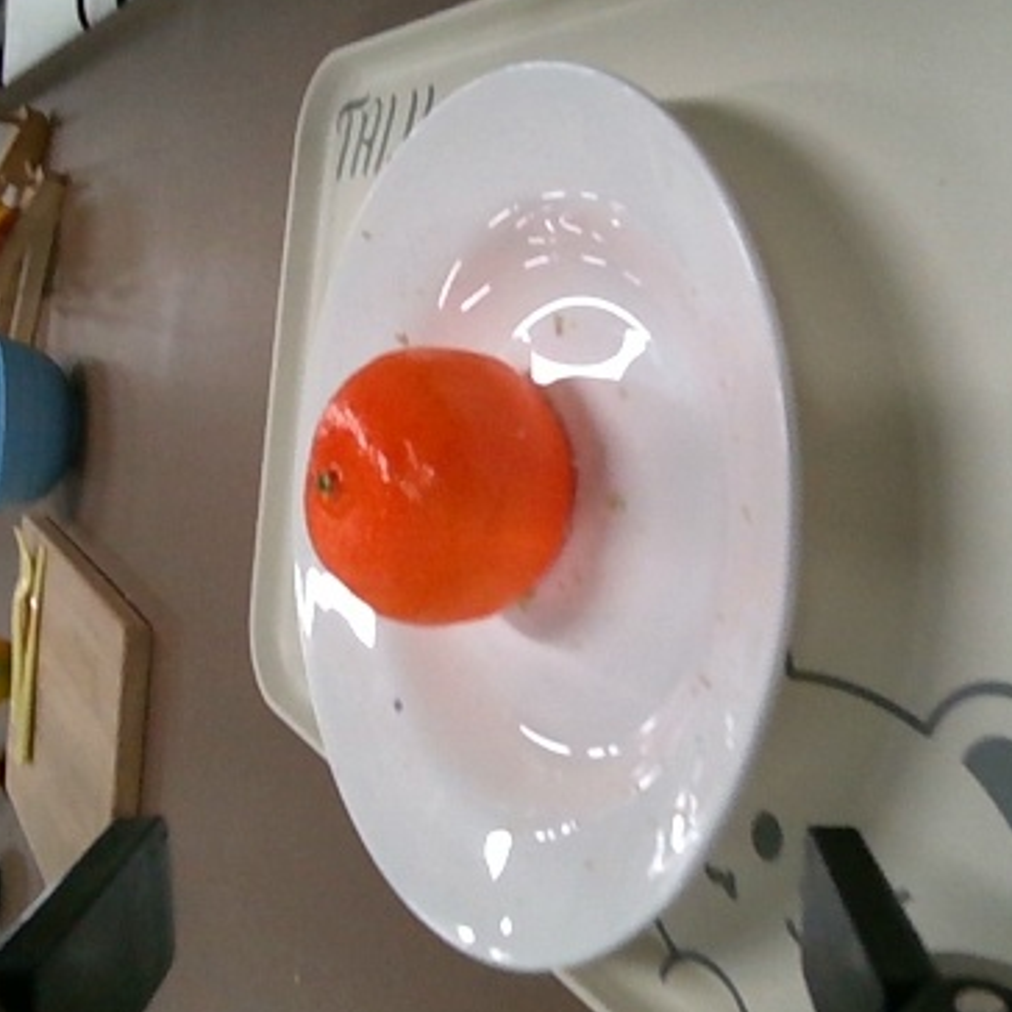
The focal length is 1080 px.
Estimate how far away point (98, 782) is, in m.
0.647
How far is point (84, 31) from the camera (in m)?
0.824
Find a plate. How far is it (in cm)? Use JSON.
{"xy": [540, 760], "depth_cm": 30.0}
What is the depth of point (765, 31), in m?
0.244
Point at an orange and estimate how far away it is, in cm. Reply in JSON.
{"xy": [440, 460], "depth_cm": 25.3}
